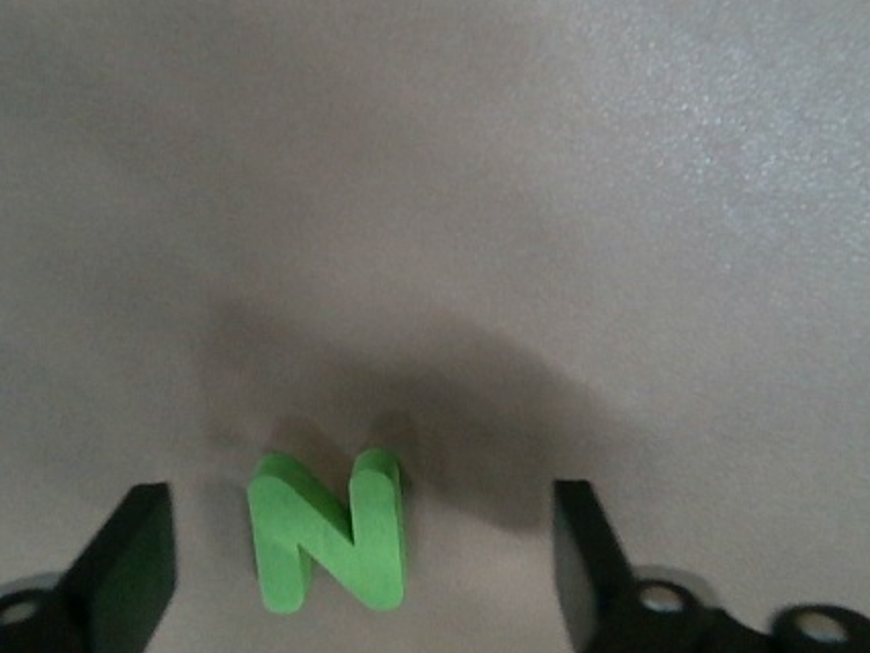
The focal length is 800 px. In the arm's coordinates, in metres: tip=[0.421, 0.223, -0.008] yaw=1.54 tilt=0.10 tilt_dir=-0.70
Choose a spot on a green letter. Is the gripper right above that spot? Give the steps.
Green letter: at (301, 525)
Going straight down, the gripper lands at: (362, 508)
Error right in the image ≈ -0.011 m
Error up in the image ≈ 0.001 m
Image right, in the arm's axes = (cos(yaw), sin(yaw)) = (cos(1.54), sin(1.54)) = (0.031, 1.000)
Image up, in the arm's axes = (-sin(yaw), cos(yaw)) = (-1.000, 0.031)
Move = error right · image right + error up · image up = -0.011 · (0.031, 1.000) + 0.001 · (-1.000, 0.031) = (-0.001, -0.011) m
Target = tip + move = (0.421, 0.223) + (-0.001, -0.011) = (0.420, 0.212) m
Length of the move = √((-0.001)² + (-0.011)²) = 0.011 m
Lined up (within 0.02 m)? 0.011 < 0.02, so yes
